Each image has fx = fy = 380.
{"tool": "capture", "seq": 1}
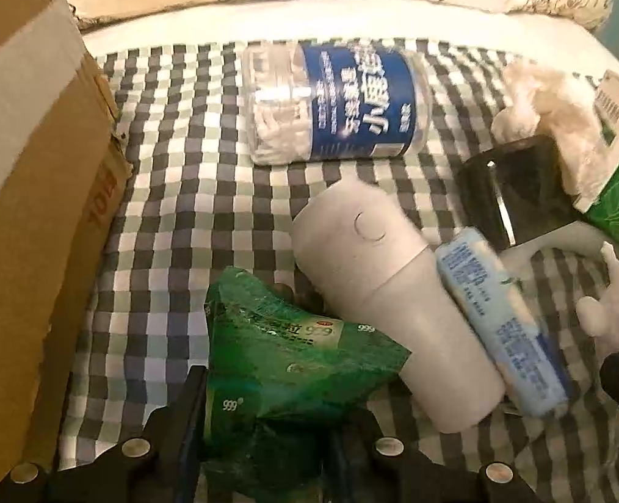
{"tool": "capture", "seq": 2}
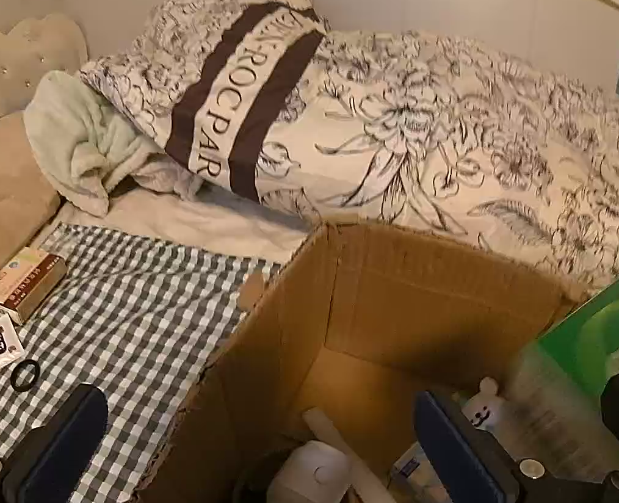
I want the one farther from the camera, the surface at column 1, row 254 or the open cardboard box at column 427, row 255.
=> In terms of distance to the camera, between the surface at column 1, row 254 and the open cardboard box at column 427, row 255 the larger belongs to the surface at column 1, row 254.
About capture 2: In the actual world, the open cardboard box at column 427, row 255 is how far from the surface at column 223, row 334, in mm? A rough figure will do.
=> In the real scene, the open cardboard box at column 427, row 255 and the surface at column 223, row 334 are separated by 214 millimeters, point to point.
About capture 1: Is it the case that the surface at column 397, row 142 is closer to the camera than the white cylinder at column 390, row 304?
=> no
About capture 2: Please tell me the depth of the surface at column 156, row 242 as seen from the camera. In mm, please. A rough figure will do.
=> The surface at column 156, row 242 sits 472 millimeters from the camera.
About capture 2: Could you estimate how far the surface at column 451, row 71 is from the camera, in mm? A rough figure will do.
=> Relative to the camera, the surface at column 451, row 71 sits at a depth of 536 millimeters.
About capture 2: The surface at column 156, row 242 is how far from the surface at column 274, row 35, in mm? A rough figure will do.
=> distance from the surface at column 274, row 35 to the surface at column 156, row 242 is roughly 328 millimeters
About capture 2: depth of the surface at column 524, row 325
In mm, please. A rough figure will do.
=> The surface at column 524, row 325 sits 263 millimeters from the camera.
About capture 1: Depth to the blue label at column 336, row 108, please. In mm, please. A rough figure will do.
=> The estimated depth of the blue label at column 336, row 108 from the camera is 161 millimeters.
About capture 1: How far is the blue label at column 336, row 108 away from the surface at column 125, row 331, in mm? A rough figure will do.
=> The estimated distance from the surface at column 125, row 331 to the blue label at column 336, row 108 is 136 millimeters.
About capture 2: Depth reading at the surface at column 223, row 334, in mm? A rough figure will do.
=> Along the camera's viewing axis, the surface at column 223, row 334 is 365 millimeters out.
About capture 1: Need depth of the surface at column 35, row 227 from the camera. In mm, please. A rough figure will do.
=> From where the picture was taken, the surface at column 35, row 227 is about 96 millimeters away.
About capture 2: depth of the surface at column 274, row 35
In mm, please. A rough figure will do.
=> The estimated depth of the surface at column 274, row 35 from the camera is 458 millimeters.
